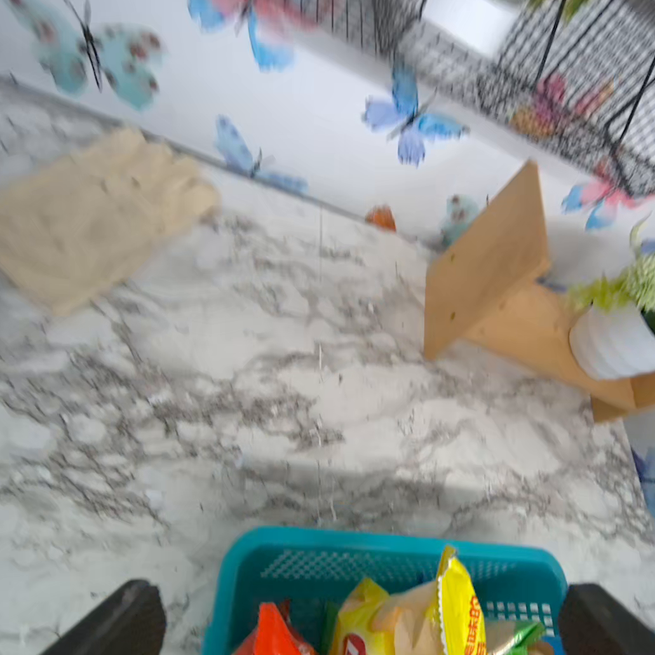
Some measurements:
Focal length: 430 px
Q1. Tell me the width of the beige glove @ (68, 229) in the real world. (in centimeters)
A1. Roughly 14.4 centimeters.

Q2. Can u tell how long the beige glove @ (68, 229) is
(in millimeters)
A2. Roughly 237 millimeters.

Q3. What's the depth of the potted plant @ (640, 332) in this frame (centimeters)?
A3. Roughly 54.8 centimeters.

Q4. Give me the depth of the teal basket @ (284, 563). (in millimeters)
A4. Roughly 369 millimeters.

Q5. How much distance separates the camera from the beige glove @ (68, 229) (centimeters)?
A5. Roughly 44.2 centimeters.

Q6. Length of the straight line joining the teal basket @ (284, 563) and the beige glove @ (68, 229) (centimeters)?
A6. Roughly 38.2 centimeters.

